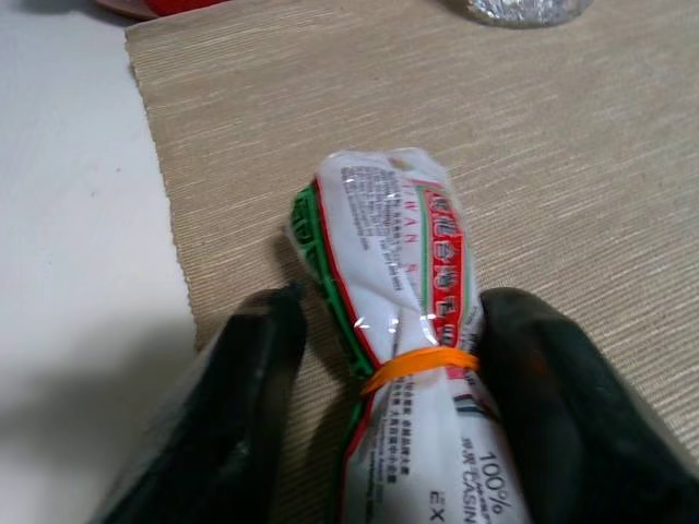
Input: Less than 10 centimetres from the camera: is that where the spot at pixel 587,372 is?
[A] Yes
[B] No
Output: A
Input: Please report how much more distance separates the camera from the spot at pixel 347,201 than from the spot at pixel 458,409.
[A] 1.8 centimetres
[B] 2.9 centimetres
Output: B
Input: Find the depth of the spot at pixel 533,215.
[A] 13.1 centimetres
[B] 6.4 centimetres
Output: A
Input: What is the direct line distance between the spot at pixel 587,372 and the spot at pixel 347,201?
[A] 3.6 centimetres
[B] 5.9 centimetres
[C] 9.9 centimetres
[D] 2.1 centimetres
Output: B
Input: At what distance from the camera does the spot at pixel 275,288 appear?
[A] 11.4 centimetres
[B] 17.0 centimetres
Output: A
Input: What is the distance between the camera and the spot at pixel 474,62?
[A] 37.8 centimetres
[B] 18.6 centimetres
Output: B
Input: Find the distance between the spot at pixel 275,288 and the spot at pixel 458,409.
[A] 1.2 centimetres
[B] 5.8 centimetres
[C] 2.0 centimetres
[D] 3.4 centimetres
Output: B
